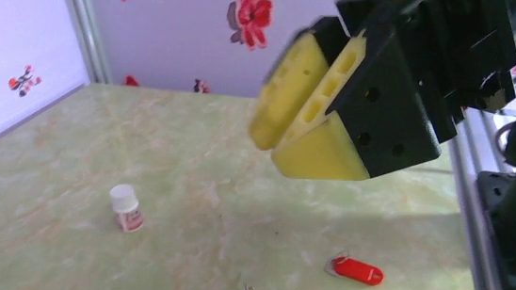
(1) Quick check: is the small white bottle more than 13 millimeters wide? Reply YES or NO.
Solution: YES.
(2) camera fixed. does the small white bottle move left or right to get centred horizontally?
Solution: Right.
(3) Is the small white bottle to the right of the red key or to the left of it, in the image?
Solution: Left.
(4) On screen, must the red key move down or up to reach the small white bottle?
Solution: Up.
